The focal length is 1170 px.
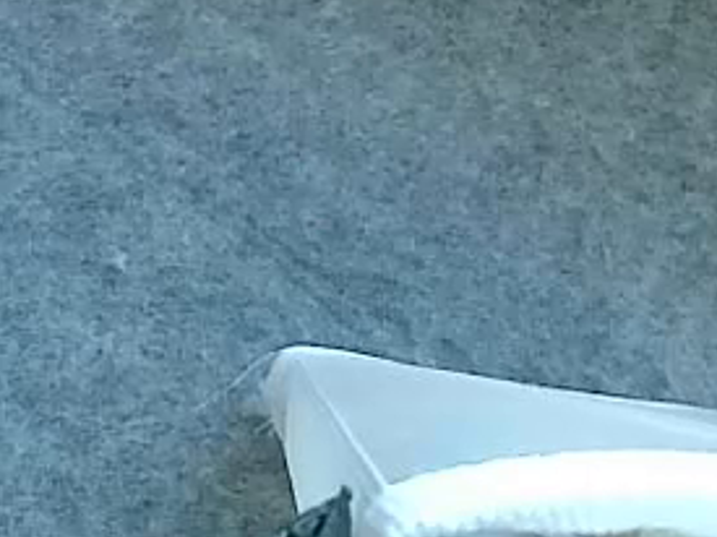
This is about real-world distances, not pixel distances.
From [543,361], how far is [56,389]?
0.133 metres

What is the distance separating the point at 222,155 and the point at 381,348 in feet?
0.246

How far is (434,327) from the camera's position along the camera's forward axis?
331mm

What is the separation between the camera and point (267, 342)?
0.322m

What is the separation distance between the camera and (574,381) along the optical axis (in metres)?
0.329

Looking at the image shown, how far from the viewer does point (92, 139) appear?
34.4 cm

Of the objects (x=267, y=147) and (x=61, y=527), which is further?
(x=267, y=147)

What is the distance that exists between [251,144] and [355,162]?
31 millimetres

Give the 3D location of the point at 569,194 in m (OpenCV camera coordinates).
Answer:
(0.064, -0.022, 0.357)

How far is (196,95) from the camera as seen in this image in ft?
1.170

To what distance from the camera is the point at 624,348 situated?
13.20 inches

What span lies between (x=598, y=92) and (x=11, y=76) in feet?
0.585

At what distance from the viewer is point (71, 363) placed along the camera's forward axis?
1.020 feet

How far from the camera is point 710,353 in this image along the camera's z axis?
33.8 cm

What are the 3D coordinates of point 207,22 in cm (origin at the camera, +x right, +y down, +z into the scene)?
(-4.6, -7.5, 37.0)

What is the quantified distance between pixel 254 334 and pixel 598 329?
3.89 inches

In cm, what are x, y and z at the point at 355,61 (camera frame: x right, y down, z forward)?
(-0.1, -6.4, 37.1)

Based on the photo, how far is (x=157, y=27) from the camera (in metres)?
0.366

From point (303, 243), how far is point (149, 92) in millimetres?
66
